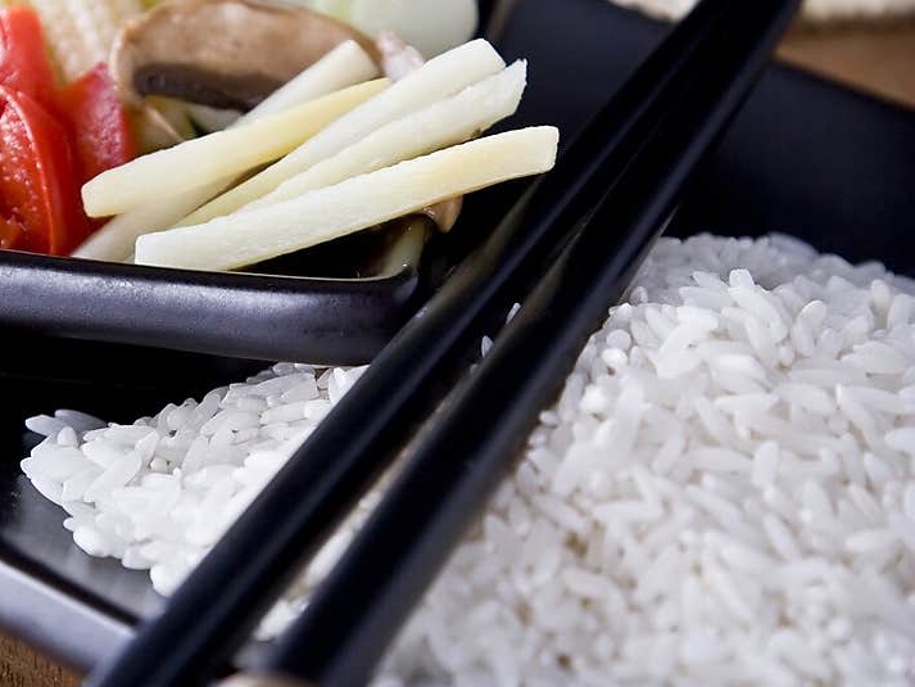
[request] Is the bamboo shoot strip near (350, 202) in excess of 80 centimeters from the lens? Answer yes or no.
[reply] No
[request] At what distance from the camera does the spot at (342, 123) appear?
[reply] Approximately 39.0 centimeters.
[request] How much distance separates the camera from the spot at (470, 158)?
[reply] Its depth is about 37.4 centimeters.
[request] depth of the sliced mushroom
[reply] I'd estimate 41.0 centimeters.
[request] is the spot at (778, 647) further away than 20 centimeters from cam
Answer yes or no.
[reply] Yes
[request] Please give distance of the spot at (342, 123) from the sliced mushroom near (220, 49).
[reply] They're about 2.9 centimeters apart.
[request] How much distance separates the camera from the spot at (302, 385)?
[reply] Looks like 37.8 centimeters.
